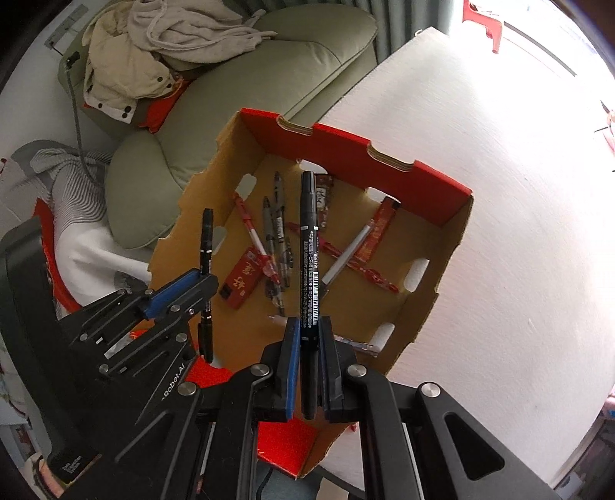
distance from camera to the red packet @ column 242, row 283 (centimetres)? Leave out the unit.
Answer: 26.4
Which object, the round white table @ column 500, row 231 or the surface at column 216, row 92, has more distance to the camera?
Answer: surface at column 216, row 92
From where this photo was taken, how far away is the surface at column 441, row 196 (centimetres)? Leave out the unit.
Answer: 17.1
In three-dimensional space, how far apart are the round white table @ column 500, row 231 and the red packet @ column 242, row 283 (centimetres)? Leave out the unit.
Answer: 31.1
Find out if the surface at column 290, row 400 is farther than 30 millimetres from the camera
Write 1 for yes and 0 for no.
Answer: 1
